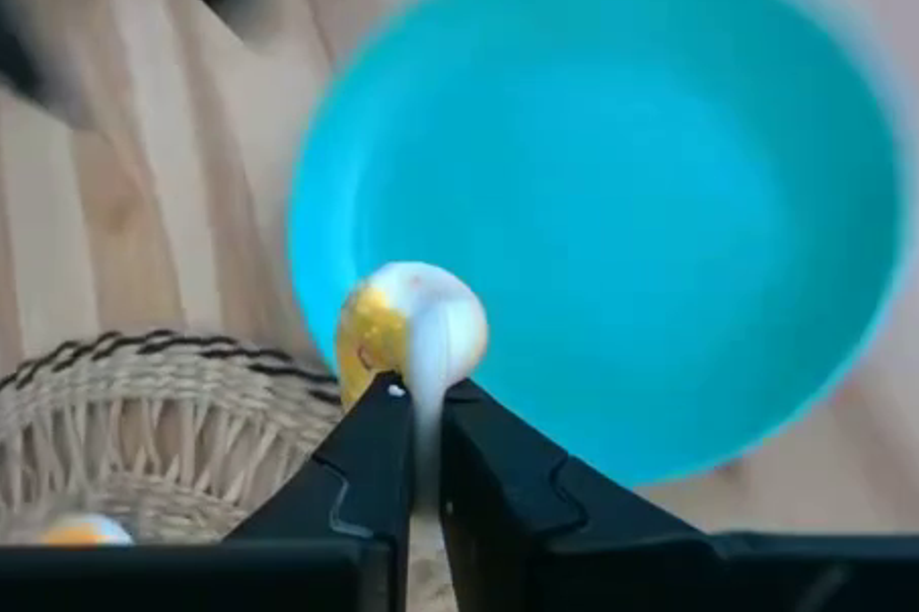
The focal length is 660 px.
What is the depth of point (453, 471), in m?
0.09
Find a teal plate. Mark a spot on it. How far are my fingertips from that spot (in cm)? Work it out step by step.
Where the fingertips would meet: at (433, 408), depth ≈ 10.9 cm
Teal plate: at (601, 138), depth ≈ 24.3 cm
Ahead = object depth - fingertip depth = 24.3 - 10.9 = 13.4 cm
Right of the fingertips ≈ 7.5 cm
Down from the fingertips ≈ -7.6 cm
Straight-line distance = sqrt(ahead^2 + right^2 + down^2) = sqrt(13.4^2 + 7.5^2 + (-7.6)^2) = 17.1 cm
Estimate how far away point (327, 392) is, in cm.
24.9
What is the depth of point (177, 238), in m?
0.30
